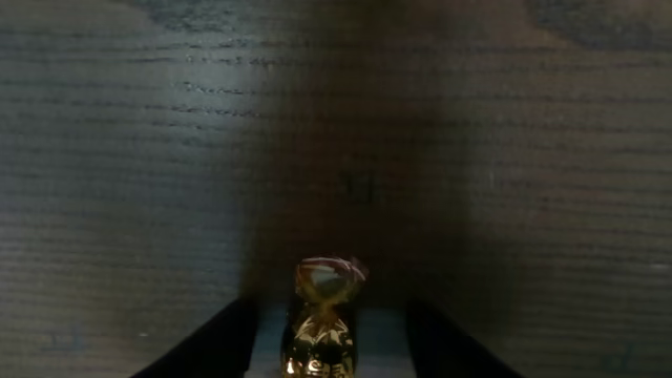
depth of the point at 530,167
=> 8.3 centimetres
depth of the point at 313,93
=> 7.9 centimetres
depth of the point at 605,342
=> 9.9 centimetres
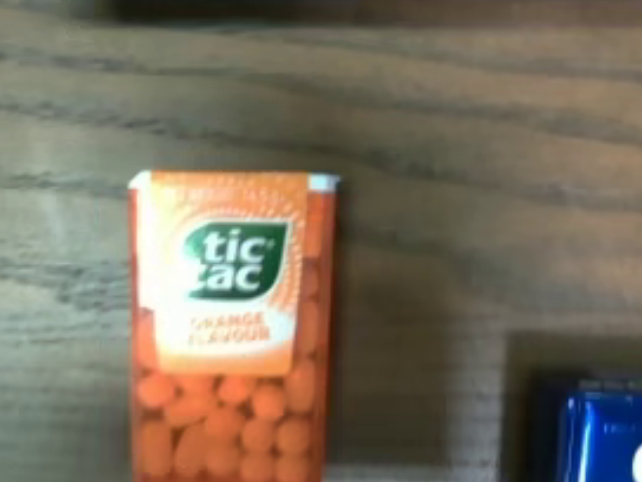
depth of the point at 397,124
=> 15.9 centimetres
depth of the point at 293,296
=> 14.3 centimetres
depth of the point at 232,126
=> 15.6 centimetres
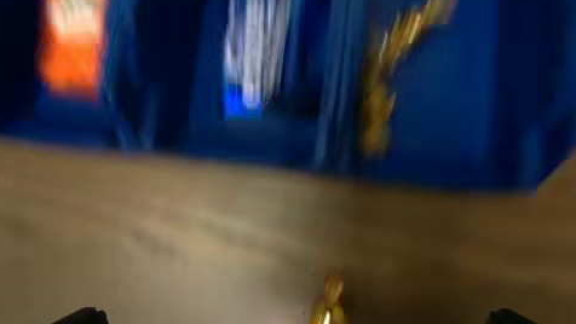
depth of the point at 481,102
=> 23.7 centimetres
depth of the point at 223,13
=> 26.5 centimetres
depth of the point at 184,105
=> 24.5 centimetres
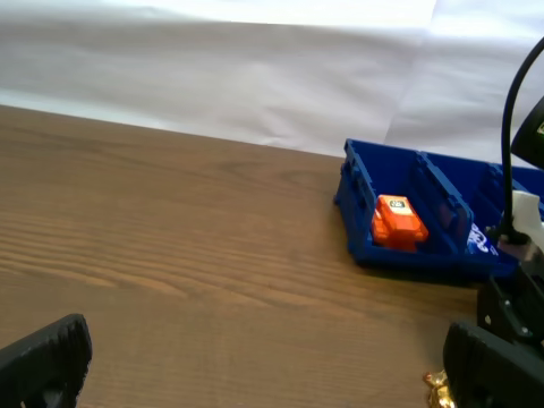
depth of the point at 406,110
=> 58.6 centimetres
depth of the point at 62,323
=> 8.8 centimetres
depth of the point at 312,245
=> 41.1 centimetres
